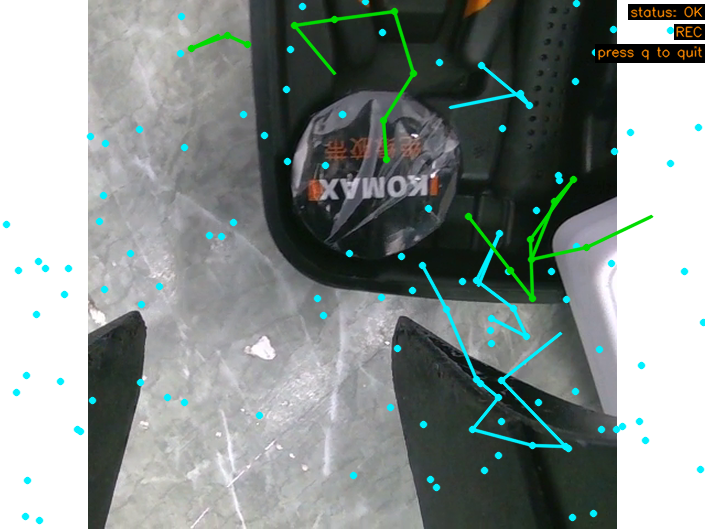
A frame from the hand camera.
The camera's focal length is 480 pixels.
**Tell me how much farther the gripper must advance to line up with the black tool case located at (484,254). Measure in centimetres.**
Around 3.1 cm forward.

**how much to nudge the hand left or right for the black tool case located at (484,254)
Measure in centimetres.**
Roughly 7.6 cm right for the black tool case located at (484,254).

